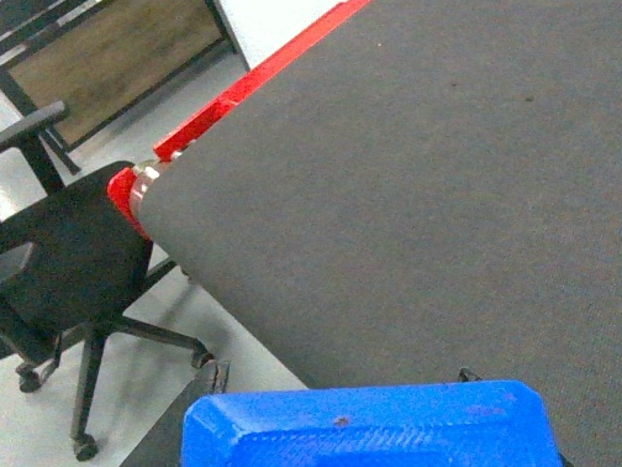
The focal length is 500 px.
Estimate the distance between the camera and the black office chair at pixel (32, 256).
[A] 23.8 inches
[B] 34.0 inches
[C] 69.0 inches
[D] 48.4 inches
Answer: B
Estimate the distance between the camera and the surface at (332, 109).
[A] 9.2 inches
[B] 20.0 inches
[C] 43.5 inches
Answer: B
Estimate the distance between the camera and the surface at (456, 252).
[A] 13.4 inches
[B] 6.5 inches
Answer: A
Estimate the distance between the camera and the surface at (510, 83).
[A] 29.8 inches
[B] 17.3 inches
Answer: B
